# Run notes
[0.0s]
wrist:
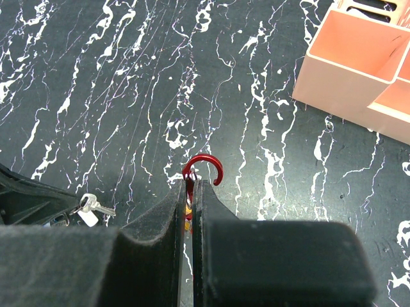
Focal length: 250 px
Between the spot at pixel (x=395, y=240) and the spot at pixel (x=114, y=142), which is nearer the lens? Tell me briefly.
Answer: Pretty sure it's the spot at pixel (x=395, y=240).
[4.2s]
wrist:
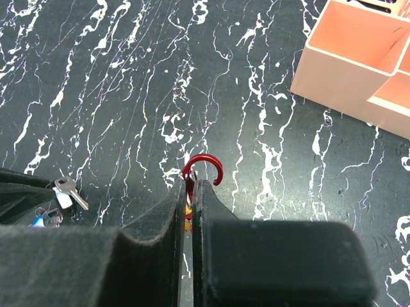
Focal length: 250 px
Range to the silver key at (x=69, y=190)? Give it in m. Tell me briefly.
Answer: It's 0.313 m away.
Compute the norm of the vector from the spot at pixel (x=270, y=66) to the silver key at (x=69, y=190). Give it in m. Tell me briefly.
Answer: I'd say 0.307 m.
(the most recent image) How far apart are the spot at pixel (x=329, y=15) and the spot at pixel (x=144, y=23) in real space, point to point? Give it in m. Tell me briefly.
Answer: Roughly 0.266 m in a straight line.
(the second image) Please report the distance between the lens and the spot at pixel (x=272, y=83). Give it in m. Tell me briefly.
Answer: The camera is 0.334 m from the spot at pixel (x=272, y=83).
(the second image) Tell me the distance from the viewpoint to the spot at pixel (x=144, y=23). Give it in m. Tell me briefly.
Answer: It's about 0.391 m away.
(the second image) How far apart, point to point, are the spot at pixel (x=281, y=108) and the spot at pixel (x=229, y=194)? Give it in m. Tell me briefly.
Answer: Estimated: 0.130 m.
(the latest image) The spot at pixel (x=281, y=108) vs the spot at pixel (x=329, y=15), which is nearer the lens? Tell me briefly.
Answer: The spot at pixel (x=329, y=15) is closer to the camera.
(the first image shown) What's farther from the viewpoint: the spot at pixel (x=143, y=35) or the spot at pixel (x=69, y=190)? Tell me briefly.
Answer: The spot at pixel (x=143, y=35) is farther.
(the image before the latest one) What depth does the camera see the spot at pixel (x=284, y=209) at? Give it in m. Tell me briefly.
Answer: Roughly 0.296 m.
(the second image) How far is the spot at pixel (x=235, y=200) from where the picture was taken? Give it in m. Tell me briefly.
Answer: Roughly 0.300 m.
